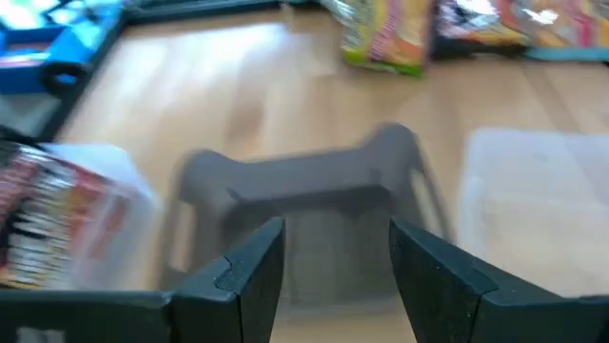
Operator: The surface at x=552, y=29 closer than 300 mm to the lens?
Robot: No
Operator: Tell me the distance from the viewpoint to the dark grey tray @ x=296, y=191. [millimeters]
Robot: Somewhere near 318 mm.
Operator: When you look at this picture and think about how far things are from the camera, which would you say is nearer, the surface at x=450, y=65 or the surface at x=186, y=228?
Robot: The surface at x=186, y=228, I think.
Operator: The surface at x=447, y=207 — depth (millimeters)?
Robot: 298 mm from the camera.
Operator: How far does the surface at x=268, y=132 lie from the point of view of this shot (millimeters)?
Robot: 379 mm.
